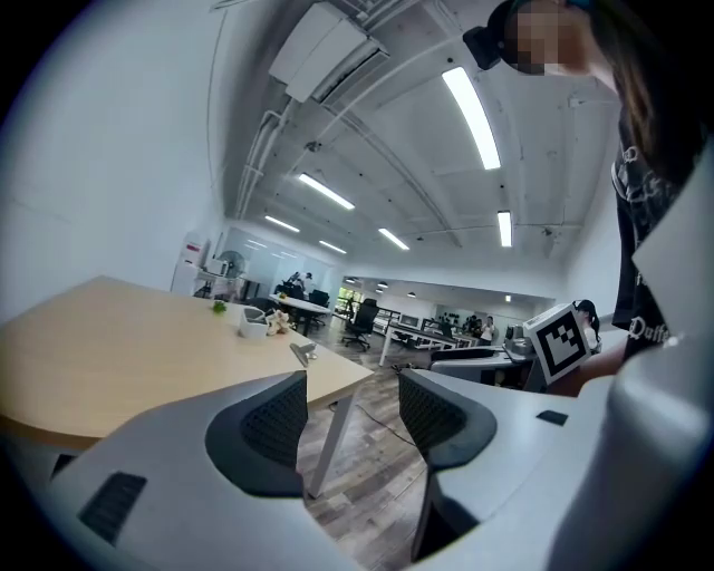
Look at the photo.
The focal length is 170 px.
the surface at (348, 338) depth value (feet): 13
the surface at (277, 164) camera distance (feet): 11
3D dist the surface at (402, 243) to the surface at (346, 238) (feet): 8
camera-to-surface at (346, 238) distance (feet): 20
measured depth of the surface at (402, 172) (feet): 9
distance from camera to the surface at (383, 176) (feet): 10
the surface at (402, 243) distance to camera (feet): 15
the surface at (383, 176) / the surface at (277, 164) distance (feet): 9
